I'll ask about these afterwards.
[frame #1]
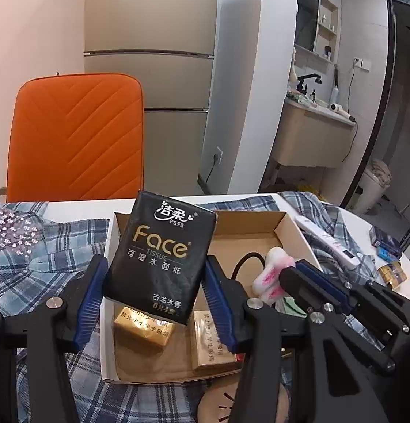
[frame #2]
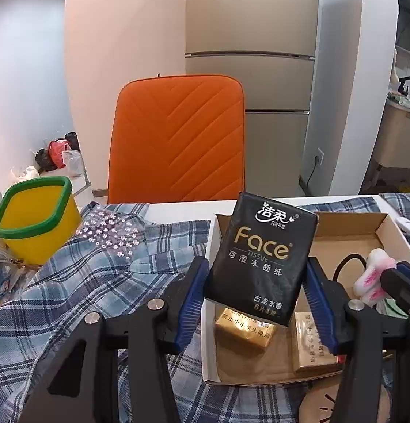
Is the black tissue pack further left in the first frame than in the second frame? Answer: yes
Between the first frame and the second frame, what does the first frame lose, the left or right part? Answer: left
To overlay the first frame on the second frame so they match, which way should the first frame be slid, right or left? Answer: right
